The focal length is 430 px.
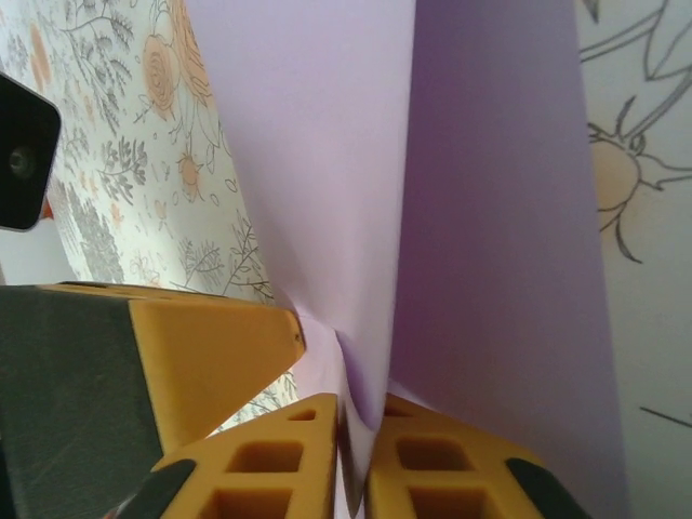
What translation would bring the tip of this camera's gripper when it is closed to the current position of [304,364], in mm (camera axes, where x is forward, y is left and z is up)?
(38, 14, 1)

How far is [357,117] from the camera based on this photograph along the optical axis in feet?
0.291

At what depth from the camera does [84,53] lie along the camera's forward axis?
22.2 cm

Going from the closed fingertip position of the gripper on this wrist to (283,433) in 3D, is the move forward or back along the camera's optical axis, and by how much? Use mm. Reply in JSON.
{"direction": "back", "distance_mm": 21}

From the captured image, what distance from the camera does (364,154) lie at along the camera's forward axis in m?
0.090

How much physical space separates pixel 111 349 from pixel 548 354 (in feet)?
0.272

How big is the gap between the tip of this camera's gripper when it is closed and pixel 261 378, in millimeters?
24

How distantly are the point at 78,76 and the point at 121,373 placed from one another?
0.232 m

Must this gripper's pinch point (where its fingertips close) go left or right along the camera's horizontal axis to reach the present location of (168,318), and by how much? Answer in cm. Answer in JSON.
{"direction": "left", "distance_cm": 3.8}

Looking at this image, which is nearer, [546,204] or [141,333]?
[546,204]

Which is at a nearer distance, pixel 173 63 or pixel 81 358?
pixel 81 358

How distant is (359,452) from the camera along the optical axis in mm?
72

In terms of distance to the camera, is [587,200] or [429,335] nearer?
[587,200]

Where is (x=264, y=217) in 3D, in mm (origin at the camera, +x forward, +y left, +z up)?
(129, 25, 12)

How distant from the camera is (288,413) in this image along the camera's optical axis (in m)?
0.080

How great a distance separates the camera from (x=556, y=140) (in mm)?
61

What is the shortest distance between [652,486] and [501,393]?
2.6 centimetres

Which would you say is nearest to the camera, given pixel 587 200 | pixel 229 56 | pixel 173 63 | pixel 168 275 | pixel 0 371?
pixel 587 200

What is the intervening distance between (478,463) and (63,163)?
416 mm

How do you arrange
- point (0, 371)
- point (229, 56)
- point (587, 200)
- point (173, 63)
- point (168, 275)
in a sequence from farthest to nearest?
point (168, 275) → point (173, 63) → point (229, 56) → point (0, 371) → point (587, 200)

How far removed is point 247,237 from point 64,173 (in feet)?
1.064

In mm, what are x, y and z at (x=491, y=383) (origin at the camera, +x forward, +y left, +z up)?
(82, -28, -24)

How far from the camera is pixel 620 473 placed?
68 mm

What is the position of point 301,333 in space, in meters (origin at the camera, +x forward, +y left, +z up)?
(0.124, 0.013, -0.022)

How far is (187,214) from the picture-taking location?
0.176 metres

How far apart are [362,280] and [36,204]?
4.54 inches

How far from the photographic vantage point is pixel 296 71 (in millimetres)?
100
